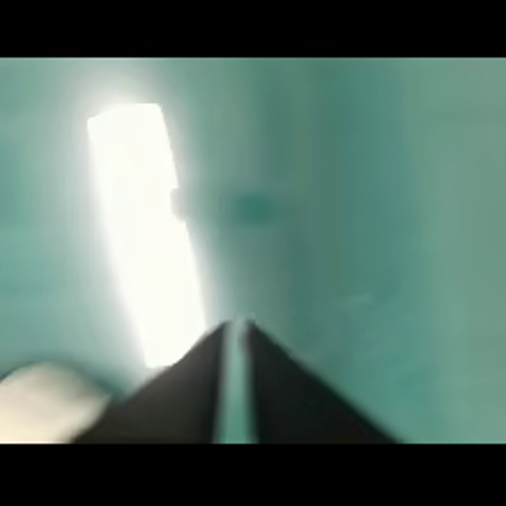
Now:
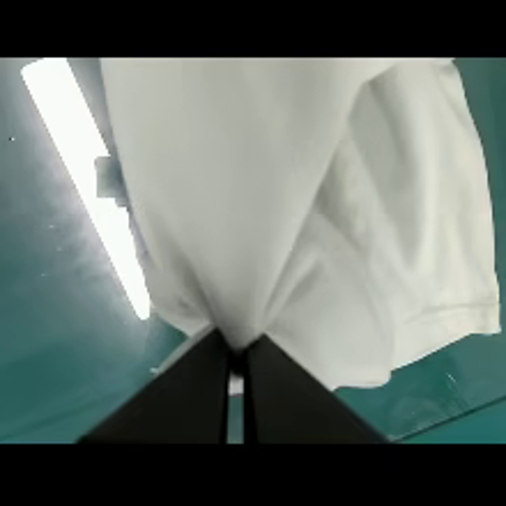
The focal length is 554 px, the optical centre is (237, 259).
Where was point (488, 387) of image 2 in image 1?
out of view
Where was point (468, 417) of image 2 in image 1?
out of view
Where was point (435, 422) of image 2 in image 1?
out of view
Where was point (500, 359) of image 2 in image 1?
out of view
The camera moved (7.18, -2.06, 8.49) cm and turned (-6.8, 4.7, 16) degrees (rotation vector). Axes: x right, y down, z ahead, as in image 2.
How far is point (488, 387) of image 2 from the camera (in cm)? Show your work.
Match in image 1: out of view, so can't triangulate
Estimated depth ~ 38.6 cm
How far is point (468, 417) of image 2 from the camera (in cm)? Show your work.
Match in image 1: out of view, so can't triangulate
Estimated depth ~ 38.8 cm
